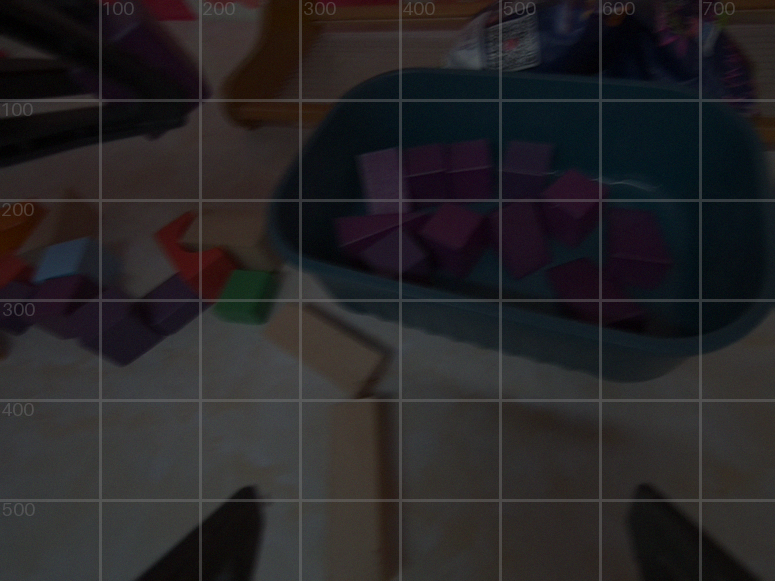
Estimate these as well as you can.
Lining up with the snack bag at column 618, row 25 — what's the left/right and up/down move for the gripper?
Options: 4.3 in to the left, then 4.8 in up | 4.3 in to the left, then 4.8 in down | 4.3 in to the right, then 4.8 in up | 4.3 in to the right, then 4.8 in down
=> 4.3 in to the right, then 4.8 in up
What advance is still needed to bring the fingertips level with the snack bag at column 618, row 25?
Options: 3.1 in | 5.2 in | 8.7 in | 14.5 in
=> 8.7 in
